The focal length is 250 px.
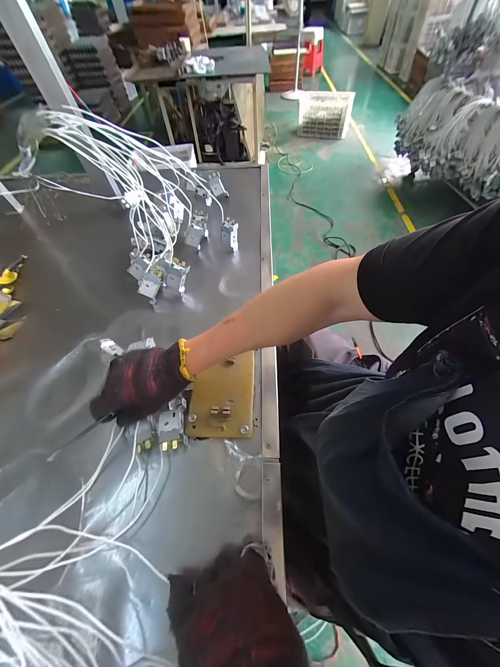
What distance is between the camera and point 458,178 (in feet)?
5.049

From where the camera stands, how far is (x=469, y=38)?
139.9 cm

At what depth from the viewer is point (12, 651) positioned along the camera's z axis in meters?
0.250

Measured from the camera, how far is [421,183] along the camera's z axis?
1.931 m

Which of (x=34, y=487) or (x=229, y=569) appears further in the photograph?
(x=34, y=487)

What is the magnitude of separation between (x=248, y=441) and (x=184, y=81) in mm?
2322

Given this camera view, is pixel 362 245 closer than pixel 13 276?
No

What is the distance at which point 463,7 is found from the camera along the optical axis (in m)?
1.357

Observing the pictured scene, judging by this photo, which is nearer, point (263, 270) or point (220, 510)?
point (220, 510)

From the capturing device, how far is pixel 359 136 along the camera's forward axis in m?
2.199

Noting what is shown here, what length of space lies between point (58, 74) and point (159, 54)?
2022mm

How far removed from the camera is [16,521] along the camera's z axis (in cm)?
32.6

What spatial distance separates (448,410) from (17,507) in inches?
20.48

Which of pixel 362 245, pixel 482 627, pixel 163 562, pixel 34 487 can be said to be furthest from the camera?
pixel 362 245

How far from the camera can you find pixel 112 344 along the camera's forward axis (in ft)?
1.439

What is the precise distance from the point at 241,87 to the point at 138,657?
2.243 m

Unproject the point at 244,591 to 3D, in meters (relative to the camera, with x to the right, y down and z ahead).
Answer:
(-0.005, 0.219, 0.215)

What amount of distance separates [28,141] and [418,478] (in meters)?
0.796

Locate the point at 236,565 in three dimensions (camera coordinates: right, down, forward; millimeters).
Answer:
(-13, 226, 246)

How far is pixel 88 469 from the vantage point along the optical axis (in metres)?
0.353

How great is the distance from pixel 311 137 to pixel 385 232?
3.748 feet

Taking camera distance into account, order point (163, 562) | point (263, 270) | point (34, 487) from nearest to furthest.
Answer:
point (163, 562) → point (34, 487) → point (263, 270)

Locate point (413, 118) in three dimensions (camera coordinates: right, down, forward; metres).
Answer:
(1.110, -1.453, 1.709)
